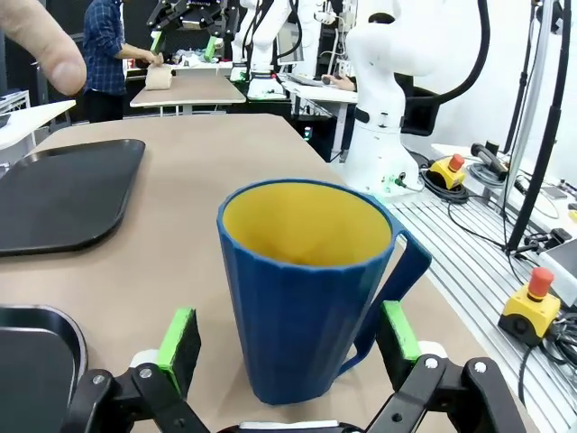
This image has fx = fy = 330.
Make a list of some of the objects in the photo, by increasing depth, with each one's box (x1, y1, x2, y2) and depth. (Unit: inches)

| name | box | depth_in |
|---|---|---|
| blue mug | [217, 179, 431, 405] | 4.4 |
| black tray | [0, 140, 145, 256] | 14.4 |
| paper roll | [145, 65, 172, 90] | 69.4 |

